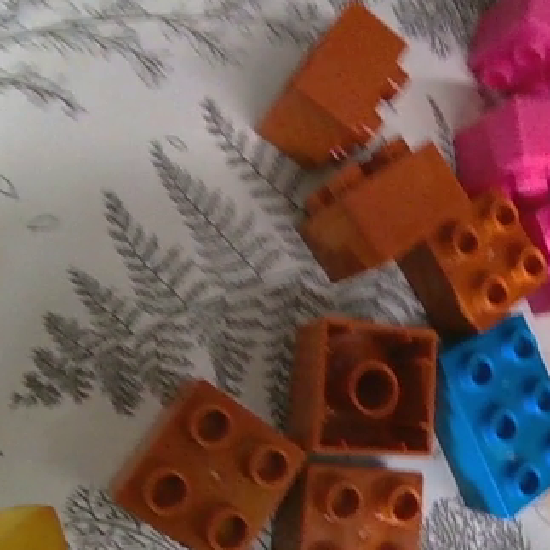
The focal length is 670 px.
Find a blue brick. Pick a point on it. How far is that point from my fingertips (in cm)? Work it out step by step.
Where the fingertips would meet: pixel (359, 533), depth ~ 9.4 cm
Blue brick: pixel (508, 443), depth ~ 17.3 cm
Forward = object depth - fingertip depth = 17.3 - 9.4 = 7.9 cm
Right of the fingertips ~ 4.1 cm
Down from the fingertips ~ 0.6 cm
Distance = sqrt(forward**2 + right**2 + down**2) = sqrt(7.9**2 + 4.1**2 + 0.6**2) = 8.9 cm
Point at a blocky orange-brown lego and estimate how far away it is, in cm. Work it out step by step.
Pixel: (213, 469)
Opposite edges: (168, 536), (250, 412)
Span in pixels = sqrt((250 - 168)**2 + (536 - 412)**2) = 149 px
Real span ~ 3.1 cm
Depth = focal length * real span / span in pixels = 670 * 3.1 / 149 = 13.9 cm
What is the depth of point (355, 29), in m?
0.17
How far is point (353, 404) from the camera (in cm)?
16.0
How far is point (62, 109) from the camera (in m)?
0.16
